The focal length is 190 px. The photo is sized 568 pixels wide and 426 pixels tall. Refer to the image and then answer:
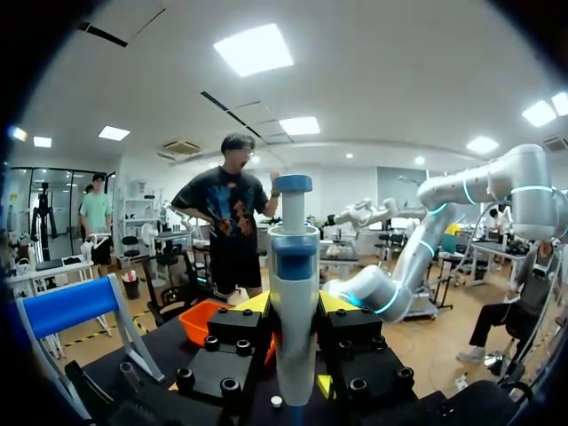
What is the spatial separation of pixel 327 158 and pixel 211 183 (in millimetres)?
3853

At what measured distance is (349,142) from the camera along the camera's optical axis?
3.387 meters

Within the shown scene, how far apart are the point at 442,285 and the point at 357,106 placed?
122.32 inches

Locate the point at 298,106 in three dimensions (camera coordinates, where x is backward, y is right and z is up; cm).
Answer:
(-229.0, 7.8, 161.8)

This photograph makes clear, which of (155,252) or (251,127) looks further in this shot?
(251,127)

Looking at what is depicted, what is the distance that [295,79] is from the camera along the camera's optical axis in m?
1.669

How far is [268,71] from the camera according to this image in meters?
1.512

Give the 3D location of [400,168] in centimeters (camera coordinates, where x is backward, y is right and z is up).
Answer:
(-462.7, 308.5, 155.5)

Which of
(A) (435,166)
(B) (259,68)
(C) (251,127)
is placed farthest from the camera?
(A) (435,166)

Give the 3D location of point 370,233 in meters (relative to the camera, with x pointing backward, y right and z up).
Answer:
(-4.432, 1.931, -0.288)

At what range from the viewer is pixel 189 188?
110.2 cm

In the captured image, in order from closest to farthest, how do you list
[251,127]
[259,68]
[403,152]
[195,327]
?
[195,327]
[259,68]
[251,127]
[403,152]

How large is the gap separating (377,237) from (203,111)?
4.606m

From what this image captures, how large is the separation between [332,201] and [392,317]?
4738 millimetres

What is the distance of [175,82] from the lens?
4.565 ft

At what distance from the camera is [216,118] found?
247.0cm

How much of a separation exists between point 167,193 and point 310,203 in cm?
406.4

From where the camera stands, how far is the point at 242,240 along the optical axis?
1.275 metres

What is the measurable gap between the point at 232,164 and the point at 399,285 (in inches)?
43.83

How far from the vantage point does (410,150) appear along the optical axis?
3204 mm

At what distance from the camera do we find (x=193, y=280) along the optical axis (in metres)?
1.333

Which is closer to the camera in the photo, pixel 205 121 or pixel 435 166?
pixel 205 121

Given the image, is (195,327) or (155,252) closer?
(195,327)
